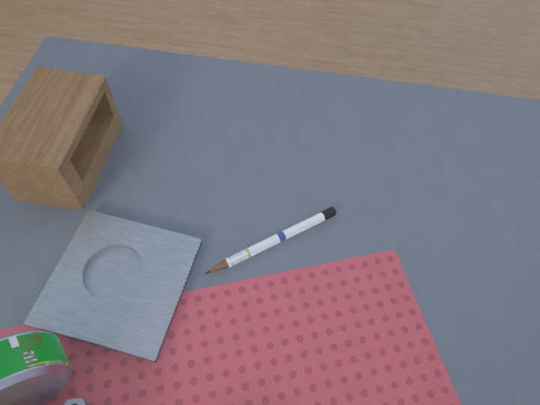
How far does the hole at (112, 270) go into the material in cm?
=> 0.6 cm
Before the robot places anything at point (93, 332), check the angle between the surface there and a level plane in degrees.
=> 0 degrees
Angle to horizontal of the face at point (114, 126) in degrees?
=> 89 degrees
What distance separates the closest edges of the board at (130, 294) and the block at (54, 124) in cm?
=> 0.9 cm
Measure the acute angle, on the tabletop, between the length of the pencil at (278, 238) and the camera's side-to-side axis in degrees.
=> 30 degrees
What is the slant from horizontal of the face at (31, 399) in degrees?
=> 90 degrees
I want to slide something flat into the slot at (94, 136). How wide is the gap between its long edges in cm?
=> 3.6 cm
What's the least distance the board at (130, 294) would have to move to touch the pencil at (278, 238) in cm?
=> 1.3 cm
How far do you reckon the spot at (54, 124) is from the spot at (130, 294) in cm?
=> 17.2 cm
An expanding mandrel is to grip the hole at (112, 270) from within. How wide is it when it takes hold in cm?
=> 5.3 cm
